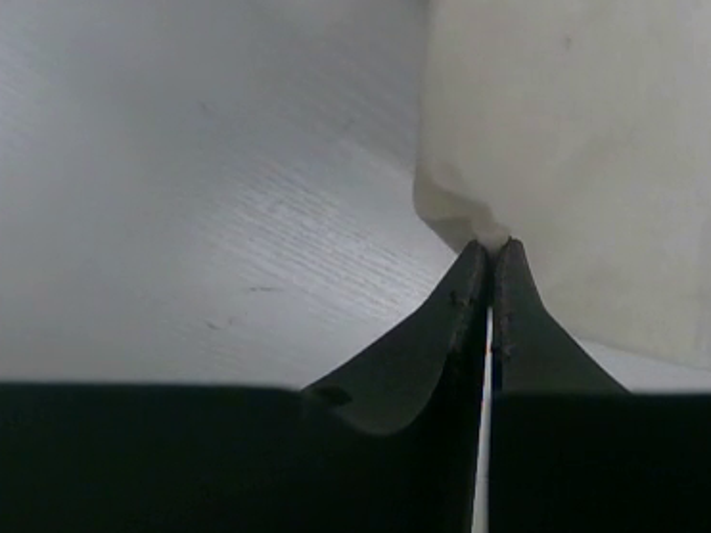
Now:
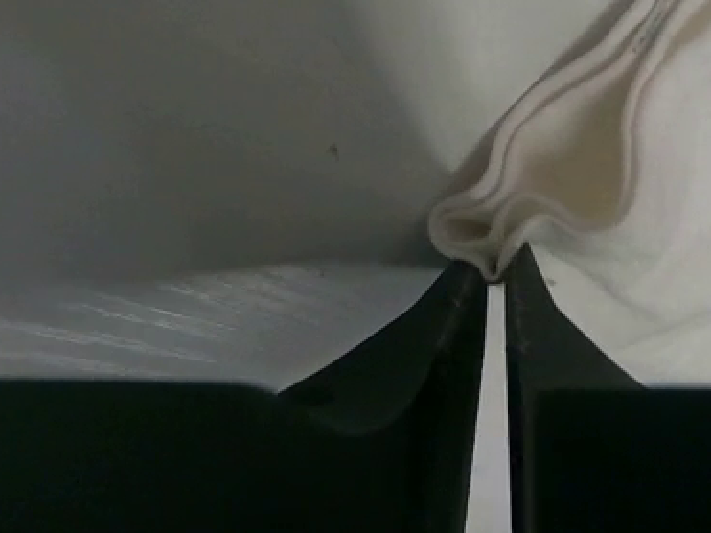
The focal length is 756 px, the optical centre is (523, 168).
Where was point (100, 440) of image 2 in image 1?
on the gripper
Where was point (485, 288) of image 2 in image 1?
on the gripper
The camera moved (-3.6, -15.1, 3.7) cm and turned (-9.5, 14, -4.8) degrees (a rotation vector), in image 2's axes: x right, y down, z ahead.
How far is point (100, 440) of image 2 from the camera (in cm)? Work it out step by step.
Same point in image 1: it moves with the camera, so can't triangulate
Estimated depth ≈ 3.3 cm
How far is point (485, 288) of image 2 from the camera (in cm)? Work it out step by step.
Same point in image 1: it moves with the camera, so can't triangulate
Estimated depth ≈ 11.6 cm
